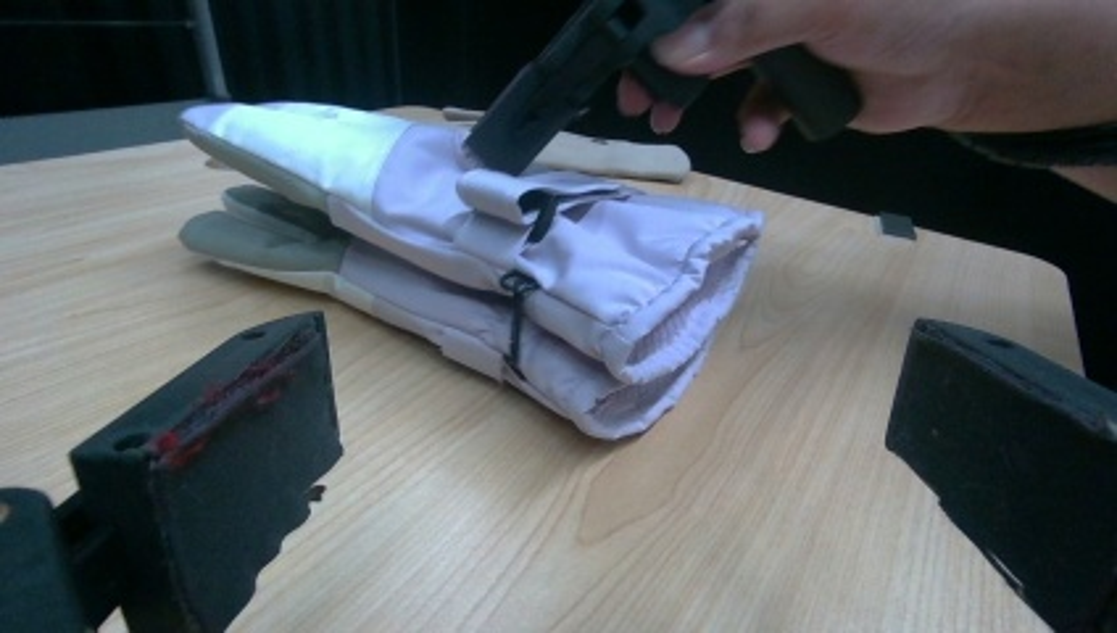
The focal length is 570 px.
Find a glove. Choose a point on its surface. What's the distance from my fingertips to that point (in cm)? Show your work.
Where the fingertips would meet: pixel (610, 349), depth ≈ 11.2 cm
Glove: pixel (617, 262), depth ≈ 18.0 cm
Forward = object depth - fingertip depth = 18.0 - 11.2 = 6.8 cm
Right of the fingertips ≈ 0.9 cm
Down from the fingertips ≈ -2.3 cm
Total distance = √(forward² + right² + down²) = √(6.8² + 0.9² + (-2.3)²) = 7.2 cm
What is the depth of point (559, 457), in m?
0.18
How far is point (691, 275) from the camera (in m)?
0.17
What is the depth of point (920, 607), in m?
0.15
